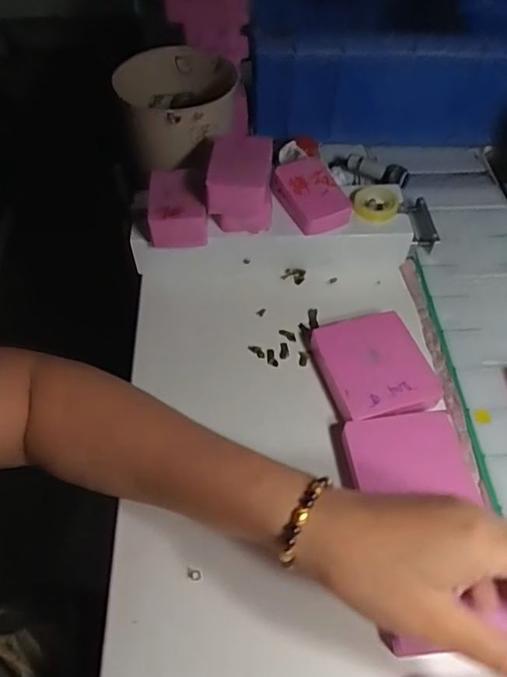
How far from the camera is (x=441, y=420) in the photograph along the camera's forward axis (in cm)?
39.4

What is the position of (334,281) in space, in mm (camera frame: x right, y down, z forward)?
(78, -55, 496)

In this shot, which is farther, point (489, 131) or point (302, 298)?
point (489, 131)

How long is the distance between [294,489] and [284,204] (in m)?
0.297

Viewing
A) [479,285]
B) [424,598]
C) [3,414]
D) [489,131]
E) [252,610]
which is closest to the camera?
[424,598]

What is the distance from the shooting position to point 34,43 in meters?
0.986

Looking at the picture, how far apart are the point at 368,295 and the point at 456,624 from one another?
1.039 ft

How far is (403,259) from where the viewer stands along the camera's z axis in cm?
48.8

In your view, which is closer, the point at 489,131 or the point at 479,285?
the point at 479,285

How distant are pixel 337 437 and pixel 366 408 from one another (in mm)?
33

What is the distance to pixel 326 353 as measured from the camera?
0.421 m

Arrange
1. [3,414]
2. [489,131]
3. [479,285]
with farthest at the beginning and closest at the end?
[489,131], [479,285], [3,414]

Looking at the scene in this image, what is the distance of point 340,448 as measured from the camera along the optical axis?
39.6 cm

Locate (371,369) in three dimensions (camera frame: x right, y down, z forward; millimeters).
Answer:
(93, 24, 409)

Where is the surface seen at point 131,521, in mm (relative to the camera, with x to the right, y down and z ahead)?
(-82, 123, 349)

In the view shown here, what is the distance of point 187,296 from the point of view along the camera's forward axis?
1.727 ft

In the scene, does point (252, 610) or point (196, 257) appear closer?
point (252, 610)

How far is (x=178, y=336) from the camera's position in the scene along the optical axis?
0.556 meters

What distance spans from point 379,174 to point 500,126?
0.170 m

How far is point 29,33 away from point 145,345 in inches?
30.16

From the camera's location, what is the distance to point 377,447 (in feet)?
1.250

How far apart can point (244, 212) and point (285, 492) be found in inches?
9.92

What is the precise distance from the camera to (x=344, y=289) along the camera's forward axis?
19.75 inches
